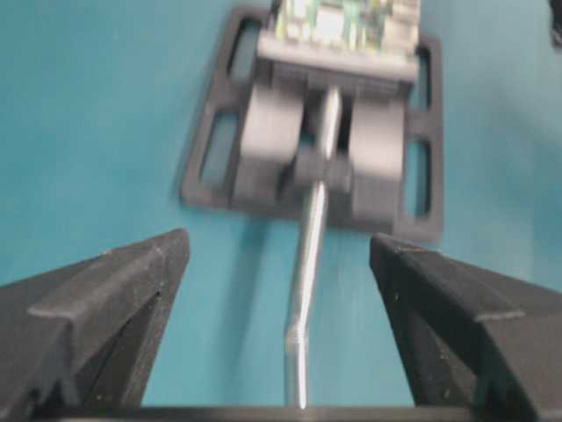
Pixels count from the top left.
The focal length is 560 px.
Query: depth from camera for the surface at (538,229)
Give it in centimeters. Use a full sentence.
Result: The surface at (538,229) has a depth from the camera of 36.7cm.
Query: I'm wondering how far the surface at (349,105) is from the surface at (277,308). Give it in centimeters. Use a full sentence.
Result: From the surface at (277,308) to the surface at (349,105) it is 14.0cm.
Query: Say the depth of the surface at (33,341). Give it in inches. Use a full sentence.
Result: The z-distance from the camera to the surface at (33,341) is 3.5in.
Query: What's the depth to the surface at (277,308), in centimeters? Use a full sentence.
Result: Relative to the camera, the surface at (277,308) sits at a depth of 32.4cm.
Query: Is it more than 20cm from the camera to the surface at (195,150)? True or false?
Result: true
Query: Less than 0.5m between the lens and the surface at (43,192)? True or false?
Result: true
